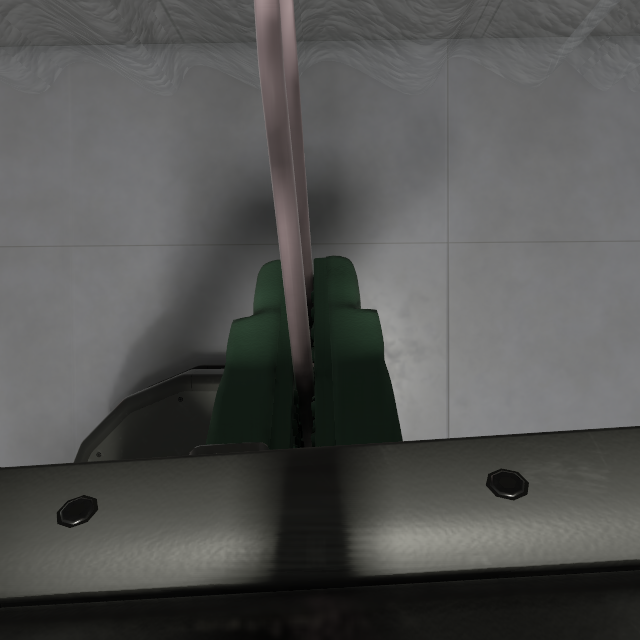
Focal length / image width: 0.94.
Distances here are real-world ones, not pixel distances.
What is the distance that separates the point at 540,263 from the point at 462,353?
24.9 centimetres

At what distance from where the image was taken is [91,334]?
4.253 ft

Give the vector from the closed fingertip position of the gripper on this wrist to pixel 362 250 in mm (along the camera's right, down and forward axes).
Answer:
(93, -139, 1114)

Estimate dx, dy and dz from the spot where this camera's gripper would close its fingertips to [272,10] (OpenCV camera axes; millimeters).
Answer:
(-4, -37, -77)

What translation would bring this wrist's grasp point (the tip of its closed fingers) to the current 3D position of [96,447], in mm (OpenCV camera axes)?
(-384, 228, 883)

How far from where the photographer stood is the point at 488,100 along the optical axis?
4.150 feet

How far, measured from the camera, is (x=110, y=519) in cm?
7.0

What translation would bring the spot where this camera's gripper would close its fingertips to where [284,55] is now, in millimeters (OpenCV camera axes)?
(-6, -57, -15)

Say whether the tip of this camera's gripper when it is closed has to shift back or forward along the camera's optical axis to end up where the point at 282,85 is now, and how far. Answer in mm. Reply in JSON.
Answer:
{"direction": "back", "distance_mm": 75}

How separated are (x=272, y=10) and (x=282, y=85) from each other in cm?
1.0

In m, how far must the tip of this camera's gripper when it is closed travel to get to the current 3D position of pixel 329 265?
0.01

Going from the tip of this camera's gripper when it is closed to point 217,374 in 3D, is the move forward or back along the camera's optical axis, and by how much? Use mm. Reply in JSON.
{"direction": "forward", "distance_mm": 891}

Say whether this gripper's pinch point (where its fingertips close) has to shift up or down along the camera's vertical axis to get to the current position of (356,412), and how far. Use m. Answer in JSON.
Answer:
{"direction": "down", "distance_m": 0.023}

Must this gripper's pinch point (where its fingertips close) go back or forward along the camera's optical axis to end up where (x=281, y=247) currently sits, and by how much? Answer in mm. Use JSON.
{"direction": "back", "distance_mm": 63}

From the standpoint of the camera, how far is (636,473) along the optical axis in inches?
2.75

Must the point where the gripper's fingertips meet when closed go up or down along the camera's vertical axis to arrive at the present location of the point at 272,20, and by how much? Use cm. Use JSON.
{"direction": "up", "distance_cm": 3.5}

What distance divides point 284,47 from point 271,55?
69mm

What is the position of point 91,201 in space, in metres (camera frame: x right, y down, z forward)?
(-0.487, -0.253, 1.291)

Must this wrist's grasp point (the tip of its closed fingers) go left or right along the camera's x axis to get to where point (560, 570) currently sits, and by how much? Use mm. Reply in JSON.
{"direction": "right", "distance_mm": 28}

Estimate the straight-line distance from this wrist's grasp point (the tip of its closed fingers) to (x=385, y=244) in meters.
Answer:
1.13
